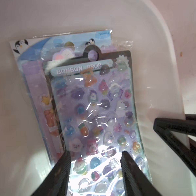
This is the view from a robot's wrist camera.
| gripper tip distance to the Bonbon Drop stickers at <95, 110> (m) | 0.045 |
